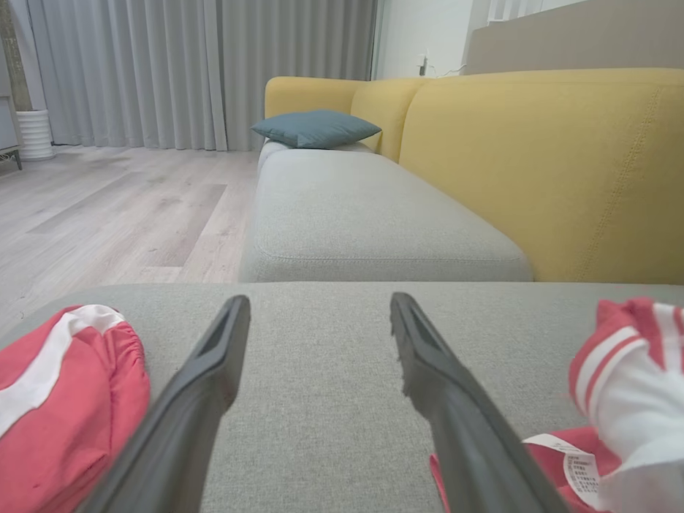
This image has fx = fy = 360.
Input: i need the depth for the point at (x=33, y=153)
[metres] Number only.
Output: 2.56
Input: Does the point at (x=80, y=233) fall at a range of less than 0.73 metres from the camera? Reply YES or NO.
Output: NO.
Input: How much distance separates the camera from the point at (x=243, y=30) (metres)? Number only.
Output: 3.24
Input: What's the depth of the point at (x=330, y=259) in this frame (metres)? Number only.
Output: 0.63
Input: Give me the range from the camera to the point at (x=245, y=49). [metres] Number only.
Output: 3.30
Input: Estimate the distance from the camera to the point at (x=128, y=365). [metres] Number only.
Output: 0.26
